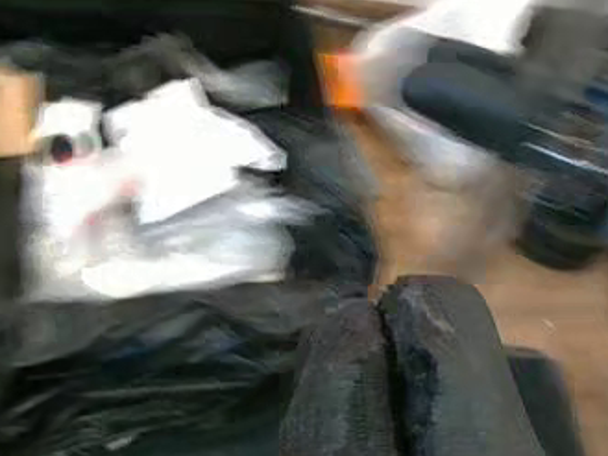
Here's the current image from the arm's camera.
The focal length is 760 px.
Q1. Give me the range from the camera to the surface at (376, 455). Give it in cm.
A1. That's 6.9 centimeters.

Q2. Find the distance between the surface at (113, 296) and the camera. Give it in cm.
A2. It's 72.6 centimeters away.

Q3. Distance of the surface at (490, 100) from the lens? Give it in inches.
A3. The depth is 9.7 inches.

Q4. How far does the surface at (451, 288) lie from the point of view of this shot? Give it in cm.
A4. Roughly 8.7 centimeters.

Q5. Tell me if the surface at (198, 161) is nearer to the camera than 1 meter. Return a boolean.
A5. true

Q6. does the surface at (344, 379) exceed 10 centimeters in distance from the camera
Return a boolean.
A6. false

